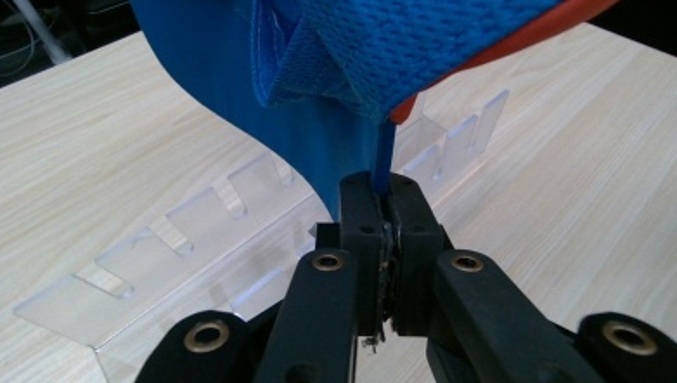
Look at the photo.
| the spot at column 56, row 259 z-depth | 26.1 cm |
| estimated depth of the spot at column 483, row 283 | 6.7 cm |
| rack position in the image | column 193, row 229 |
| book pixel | no book in view |
